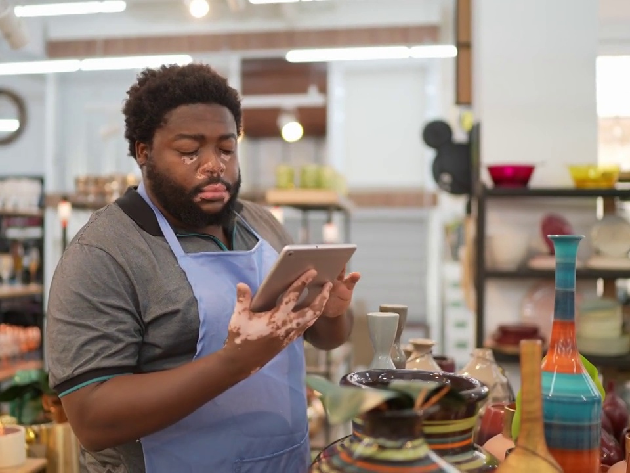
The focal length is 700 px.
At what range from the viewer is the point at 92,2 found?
234 inches

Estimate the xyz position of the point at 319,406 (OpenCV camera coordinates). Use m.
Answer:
(0.03, 1.05, 4.33)

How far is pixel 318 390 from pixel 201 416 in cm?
66

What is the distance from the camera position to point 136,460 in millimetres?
1604

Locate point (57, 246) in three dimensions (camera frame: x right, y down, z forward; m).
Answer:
(-3.78, 0.15, 10.12)

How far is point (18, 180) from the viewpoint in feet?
22.7

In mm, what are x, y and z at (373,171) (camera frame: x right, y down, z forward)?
(821, -908, 9950)

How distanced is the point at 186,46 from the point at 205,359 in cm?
846

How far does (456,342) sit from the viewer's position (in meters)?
7.84

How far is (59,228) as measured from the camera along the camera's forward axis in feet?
32.9

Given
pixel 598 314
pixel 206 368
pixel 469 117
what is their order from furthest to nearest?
pixel 469 117 → pixel 598 314 → pixel 206 368

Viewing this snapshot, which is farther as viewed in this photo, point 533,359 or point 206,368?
point 206,368

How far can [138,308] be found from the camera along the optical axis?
1582mm

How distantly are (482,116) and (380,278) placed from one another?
5912 mm

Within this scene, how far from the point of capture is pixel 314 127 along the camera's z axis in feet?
35.4

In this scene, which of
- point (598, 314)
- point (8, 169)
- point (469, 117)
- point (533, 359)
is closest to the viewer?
point (533, 359)

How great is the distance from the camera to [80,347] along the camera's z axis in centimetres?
144

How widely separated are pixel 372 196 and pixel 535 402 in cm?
872

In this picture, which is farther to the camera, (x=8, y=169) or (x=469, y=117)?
(x=8, y=169)

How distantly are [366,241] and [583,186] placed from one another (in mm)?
6128

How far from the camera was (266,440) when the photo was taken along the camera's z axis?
65.5 inches

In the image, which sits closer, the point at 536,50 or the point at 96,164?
the point at 536,50

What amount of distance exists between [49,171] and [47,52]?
5.56ft
